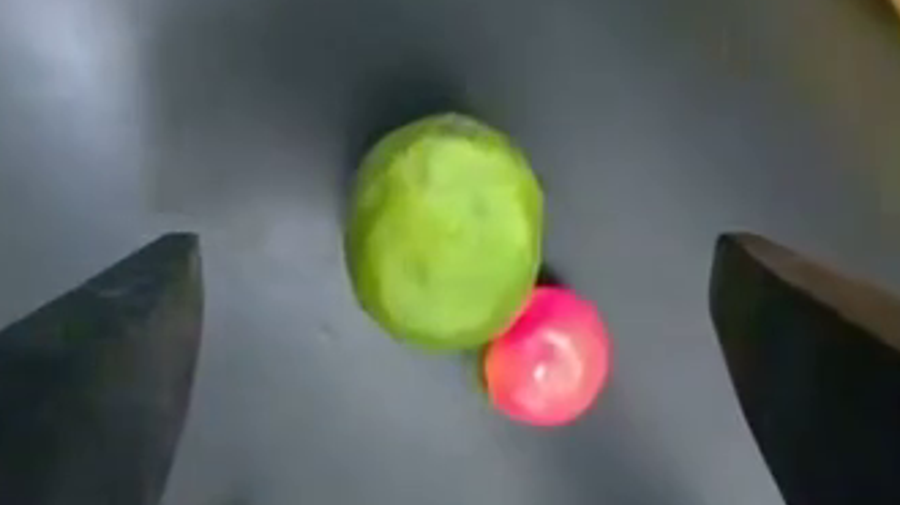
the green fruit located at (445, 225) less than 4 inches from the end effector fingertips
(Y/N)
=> Y
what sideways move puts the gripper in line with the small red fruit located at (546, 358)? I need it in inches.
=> right 0.9
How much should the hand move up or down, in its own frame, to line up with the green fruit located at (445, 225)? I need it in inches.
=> down 1.1
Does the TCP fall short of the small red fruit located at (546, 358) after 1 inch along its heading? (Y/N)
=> Y
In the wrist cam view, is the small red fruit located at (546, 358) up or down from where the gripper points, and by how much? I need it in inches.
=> down 2.5
